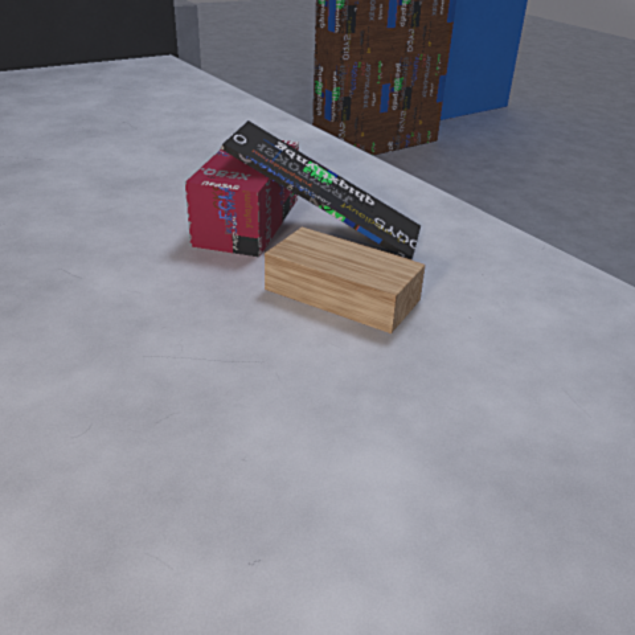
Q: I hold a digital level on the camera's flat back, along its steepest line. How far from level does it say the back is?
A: 56°
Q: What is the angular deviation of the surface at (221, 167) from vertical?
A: 90°
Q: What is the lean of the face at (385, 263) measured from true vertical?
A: 90°
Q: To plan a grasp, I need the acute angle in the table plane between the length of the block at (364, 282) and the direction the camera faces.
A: 61°
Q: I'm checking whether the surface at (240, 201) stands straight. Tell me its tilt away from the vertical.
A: 0°
